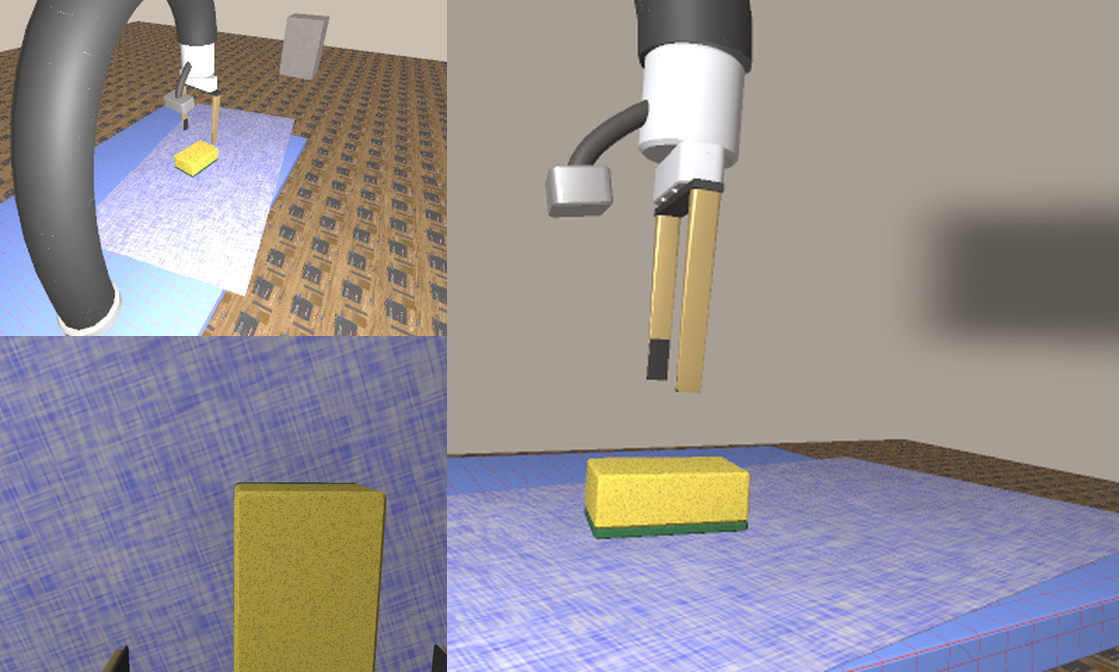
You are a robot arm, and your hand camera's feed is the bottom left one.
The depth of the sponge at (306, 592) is seventeen centimetres.
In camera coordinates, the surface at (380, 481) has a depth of twenty centimetres.
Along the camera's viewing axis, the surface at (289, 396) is nineteen centimetres out.
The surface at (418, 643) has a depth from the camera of twenty-two centimetres.
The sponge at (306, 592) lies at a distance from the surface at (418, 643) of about ten centimetres.
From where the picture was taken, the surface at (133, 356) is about nineteen centimetres away.
